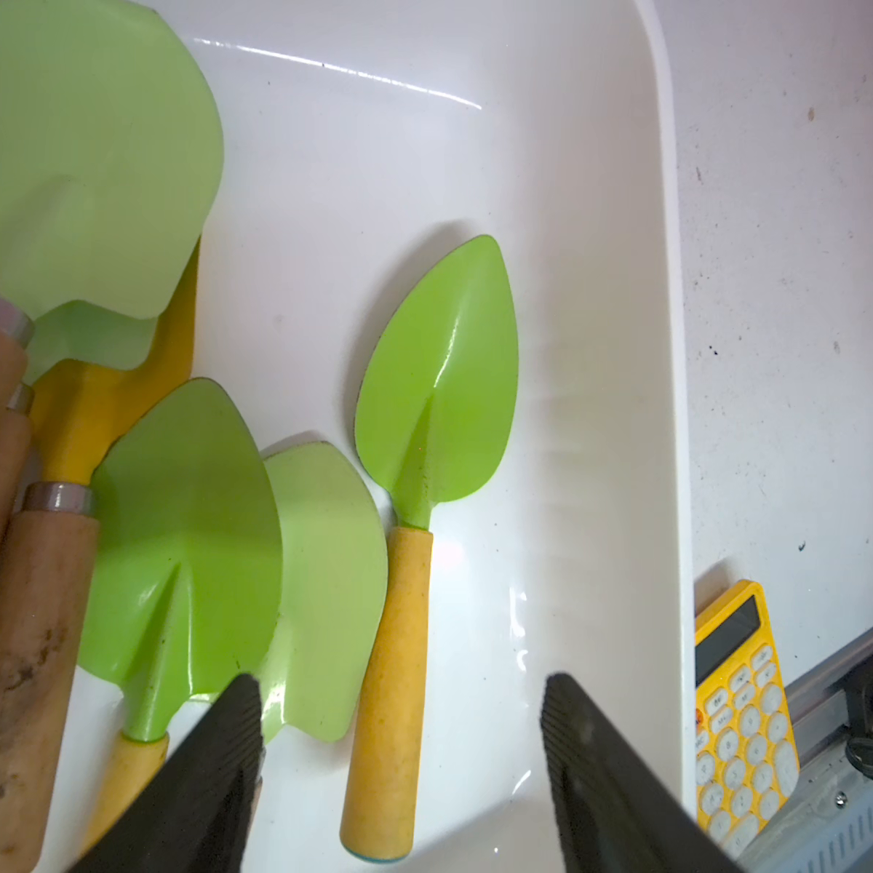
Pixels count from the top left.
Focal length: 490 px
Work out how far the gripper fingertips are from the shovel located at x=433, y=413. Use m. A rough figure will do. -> around 0.11 m
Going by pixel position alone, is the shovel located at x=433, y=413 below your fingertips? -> no
